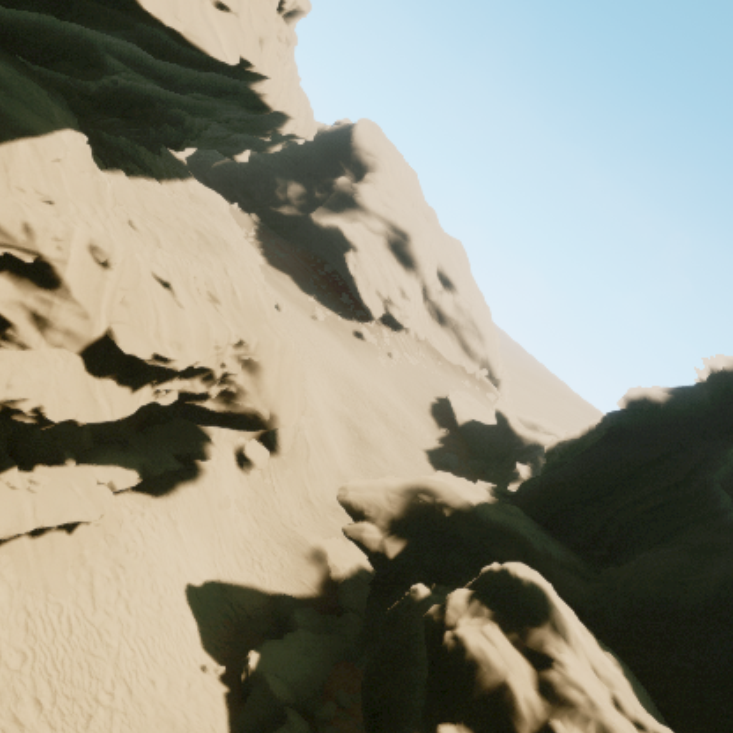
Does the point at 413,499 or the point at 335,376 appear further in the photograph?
the point at 335,376

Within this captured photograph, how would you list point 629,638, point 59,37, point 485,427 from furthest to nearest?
point 485,427 > point 59,37 > point 629,638

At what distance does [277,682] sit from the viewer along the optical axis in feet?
57.3

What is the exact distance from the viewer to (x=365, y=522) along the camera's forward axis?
20942mm

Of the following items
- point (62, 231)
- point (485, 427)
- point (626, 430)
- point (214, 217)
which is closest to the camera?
point (62, 231)

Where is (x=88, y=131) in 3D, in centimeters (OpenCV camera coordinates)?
(-1535, -1305, 2950)

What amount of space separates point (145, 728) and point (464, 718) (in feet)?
26.5

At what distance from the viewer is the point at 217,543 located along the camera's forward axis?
74.5 ft

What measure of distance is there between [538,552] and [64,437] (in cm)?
1597

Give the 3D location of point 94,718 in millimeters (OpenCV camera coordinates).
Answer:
(-6327, 8020, 13782)

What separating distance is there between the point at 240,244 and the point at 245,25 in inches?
808

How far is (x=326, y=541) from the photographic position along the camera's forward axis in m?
26.9

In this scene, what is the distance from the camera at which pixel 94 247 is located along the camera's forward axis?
48.0 ft

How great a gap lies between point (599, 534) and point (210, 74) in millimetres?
21925

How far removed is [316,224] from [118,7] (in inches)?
2241

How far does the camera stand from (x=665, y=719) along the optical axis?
13.7 meters

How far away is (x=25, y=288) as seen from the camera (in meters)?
13.6

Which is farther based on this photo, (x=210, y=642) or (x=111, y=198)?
(x=210, y=642)

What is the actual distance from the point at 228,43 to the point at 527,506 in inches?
793

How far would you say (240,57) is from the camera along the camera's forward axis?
47.4 feet

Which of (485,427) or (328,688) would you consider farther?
(485,427)

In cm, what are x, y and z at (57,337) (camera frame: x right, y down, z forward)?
(-796, -81, 1425)

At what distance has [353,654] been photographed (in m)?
20.7
